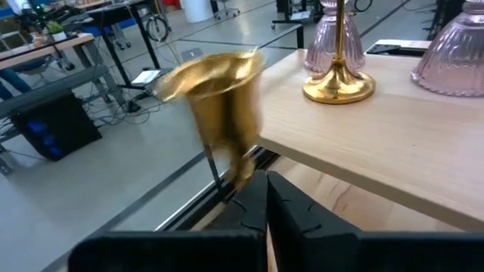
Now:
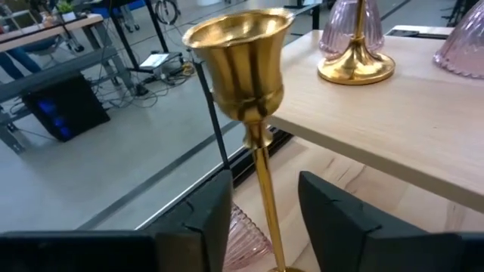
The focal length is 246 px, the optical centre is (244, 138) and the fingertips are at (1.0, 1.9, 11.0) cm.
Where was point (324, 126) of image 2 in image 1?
[310, 146]
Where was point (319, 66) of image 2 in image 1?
[304, 85]
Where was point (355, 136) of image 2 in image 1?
[340, 156]
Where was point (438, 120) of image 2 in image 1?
[417, 138]
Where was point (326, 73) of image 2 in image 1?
[310, 93]
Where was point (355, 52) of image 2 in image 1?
[337, 73]
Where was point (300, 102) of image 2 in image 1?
[286, 122]
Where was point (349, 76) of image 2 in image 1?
[333, 96]
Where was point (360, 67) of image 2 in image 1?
[343, 87]
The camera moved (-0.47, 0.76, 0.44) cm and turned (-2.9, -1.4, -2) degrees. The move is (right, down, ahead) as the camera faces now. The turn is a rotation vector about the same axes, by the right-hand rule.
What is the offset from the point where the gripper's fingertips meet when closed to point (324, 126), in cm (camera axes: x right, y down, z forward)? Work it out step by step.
Same point in image 1: (310, 146)
Lens distortion: small
Corrected for the turn = (310, 146) rotated by (2.9, 1.4, 2) degrees = (316, 136)
Disparity in y = 136 - 126 = 10 px
Pixels from centre = 136 - 138 = -2 px
Depth = (focal length * move down - pixels from centre * move ahead) / disparity = (246 * 0.76 - (-2) * 0.44) / 10 = (186.96 - (-0.88)) / 10 = 187.84 / 10 = 18.8 cm
Right of the camera = (x - centre x) * depth / focal length = (324 - 244) * 18.8 / 246 = 6.1 cm
Down from the camera = (y - centre y) * depth / focal length = (126 - 138) * 18.8 / 246 = -0.9 cm
From the fingertips = (right, down, depth) - fingertips = (6.1, -0.9, 18.8) - (1.0, 1.9, 11.0) = (5.1, -2.8, 7.8) cm
Between the fingers? no
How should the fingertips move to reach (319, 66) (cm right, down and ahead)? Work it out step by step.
Same point in image 1: (304, 85)
Lens distortion: small
Corrected for the turn = (304, 85) rotated by (2.9, 1.4, 2) degrees = (313, 74)
Disparity in y = 74 - 66 = 8 px, too small to triangulate
Estimated depth: about 24.4 cm
Right of the camera = (x - centre x) * depth / focal length = (319 - 244) * 24.4 / 246 = 7.4 cm
Down from the camera = (y - centre y) * depth / focal length = (66 - 138) * 24.4 / 246 = -7.1 cm
From the fingertips = (right, down, depth) - fingertips = (7.4, -7.1, 24.4) - (1.0, 1.9, 11.0) = (6.4, -9.0, 13.4) cm
Between the fingers? no
